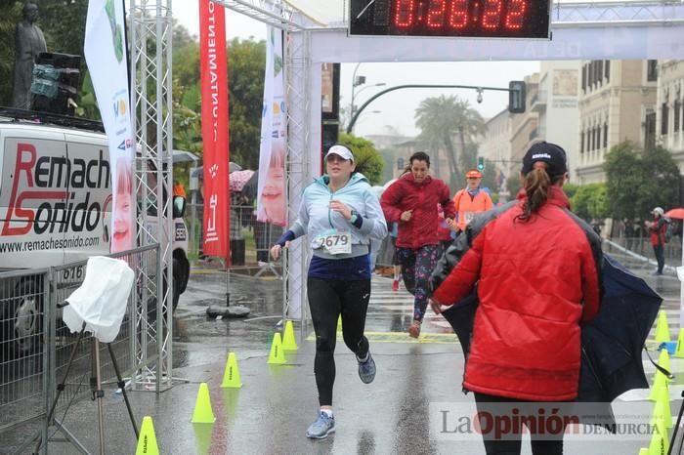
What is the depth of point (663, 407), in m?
7.08
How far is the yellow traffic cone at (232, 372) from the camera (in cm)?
873.4
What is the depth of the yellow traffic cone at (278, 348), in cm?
991.4
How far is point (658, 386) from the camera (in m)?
7.95
